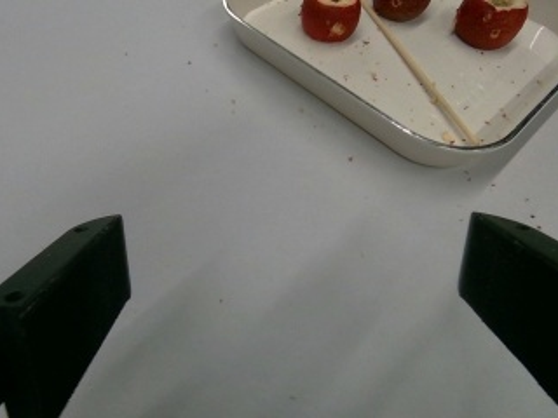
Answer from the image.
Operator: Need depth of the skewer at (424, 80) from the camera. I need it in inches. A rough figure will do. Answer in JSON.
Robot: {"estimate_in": 7}
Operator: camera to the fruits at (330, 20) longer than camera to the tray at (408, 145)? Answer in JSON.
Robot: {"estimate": true}
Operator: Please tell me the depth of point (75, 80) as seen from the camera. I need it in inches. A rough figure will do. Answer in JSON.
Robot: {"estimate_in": 7}
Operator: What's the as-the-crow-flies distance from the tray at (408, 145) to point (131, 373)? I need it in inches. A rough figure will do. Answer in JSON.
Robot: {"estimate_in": 5}
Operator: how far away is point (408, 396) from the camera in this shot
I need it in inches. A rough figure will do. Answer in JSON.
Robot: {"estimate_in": 4}
